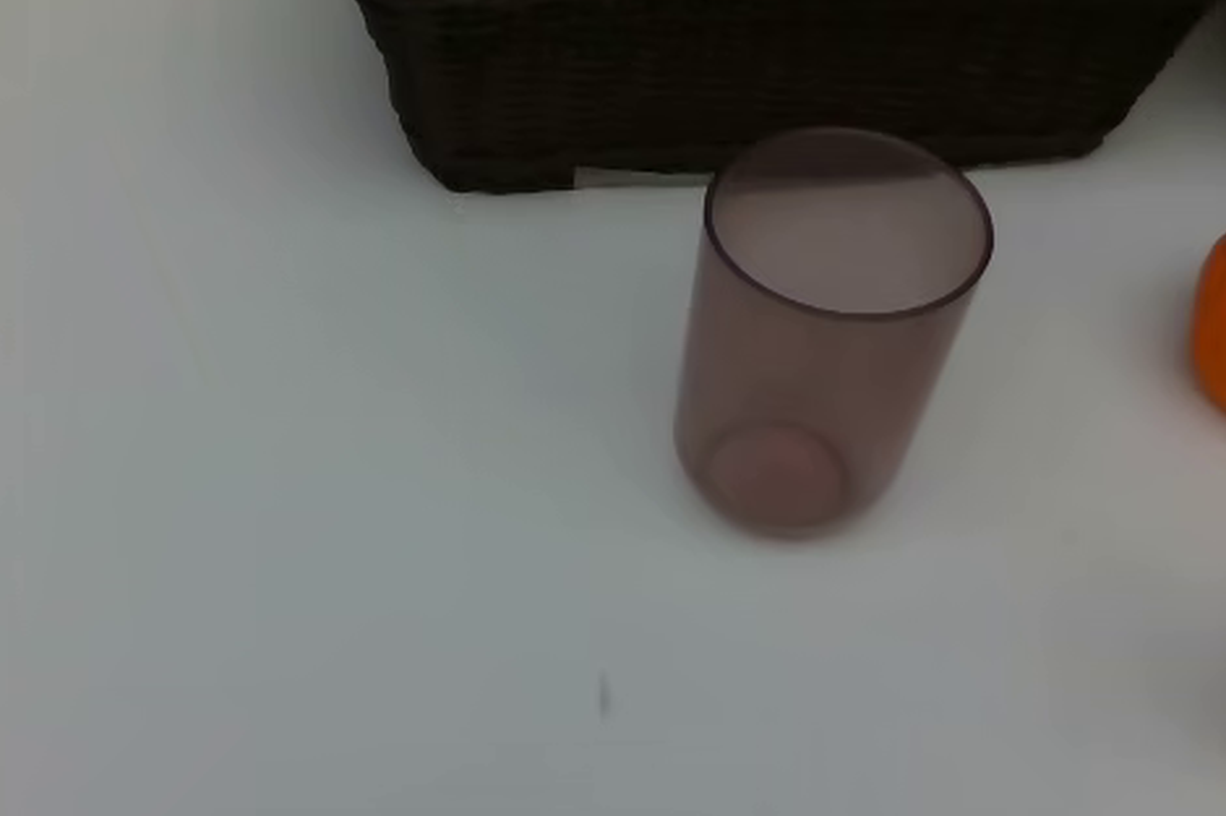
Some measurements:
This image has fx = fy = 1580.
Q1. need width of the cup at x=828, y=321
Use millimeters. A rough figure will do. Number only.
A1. 66

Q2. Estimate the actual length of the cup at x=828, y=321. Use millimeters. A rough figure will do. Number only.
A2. 110

